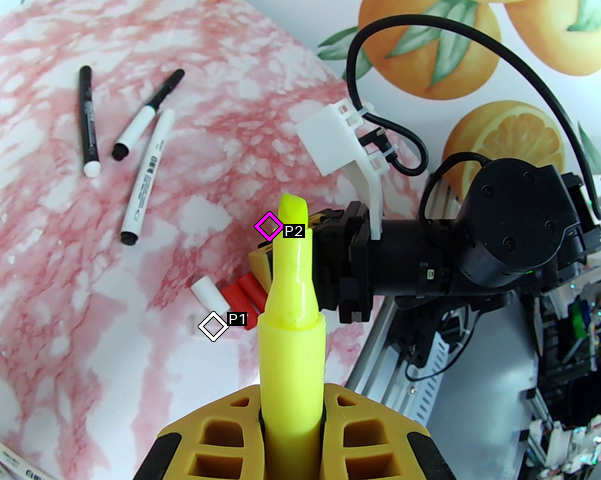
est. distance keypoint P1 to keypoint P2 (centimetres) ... 11
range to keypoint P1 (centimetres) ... 23
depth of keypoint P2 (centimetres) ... 30
